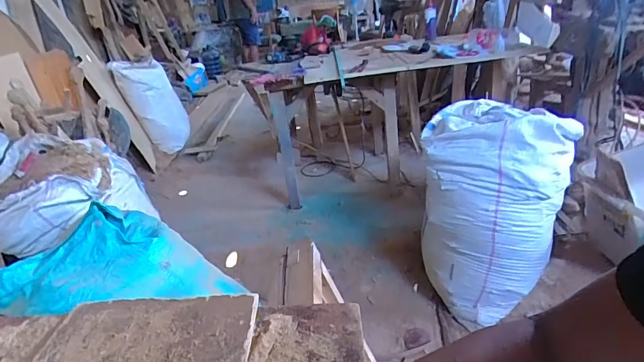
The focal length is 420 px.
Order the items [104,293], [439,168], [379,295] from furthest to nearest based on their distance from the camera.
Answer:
[379,295] > [439,168] > [104,293]

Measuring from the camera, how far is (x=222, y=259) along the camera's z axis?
6.543ft

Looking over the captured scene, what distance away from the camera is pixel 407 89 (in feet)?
8.16

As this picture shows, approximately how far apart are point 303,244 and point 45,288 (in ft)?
2.26

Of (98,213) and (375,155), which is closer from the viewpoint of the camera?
(98,213)

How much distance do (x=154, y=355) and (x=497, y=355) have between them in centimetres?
34.8

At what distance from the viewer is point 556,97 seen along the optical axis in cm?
251.2

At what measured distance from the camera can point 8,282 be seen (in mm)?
1094

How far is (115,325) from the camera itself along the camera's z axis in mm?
498

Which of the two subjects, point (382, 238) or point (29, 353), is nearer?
point (29, 353)

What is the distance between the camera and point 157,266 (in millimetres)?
1207

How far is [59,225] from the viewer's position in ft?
4.17

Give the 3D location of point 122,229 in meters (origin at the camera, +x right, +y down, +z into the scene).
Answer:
(-0.577, 0.139, 1.207)

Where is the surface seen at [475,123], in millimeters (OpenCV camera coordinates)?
(495, -184, 1345)

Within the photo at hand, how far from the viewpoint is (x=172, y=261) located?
4.034 feet

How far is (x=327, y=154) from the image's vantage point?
2.65 m

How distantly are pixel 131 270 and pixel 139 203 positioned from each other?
0.39m

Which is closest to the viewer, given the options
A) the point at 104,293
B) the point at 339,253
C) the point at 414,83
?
the point at 104,293

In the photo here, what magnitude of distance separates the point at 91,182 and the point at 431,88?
2108 mm

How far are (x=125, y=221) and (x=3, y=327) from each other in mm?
780

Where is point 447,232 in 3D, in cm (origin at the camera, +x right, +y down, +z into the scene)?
(43.5, 17.7, 144.5)

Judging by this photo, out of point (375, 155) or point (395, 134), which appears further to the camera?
point (375, 155)

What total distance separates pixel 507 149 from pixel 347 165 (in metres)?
1.43
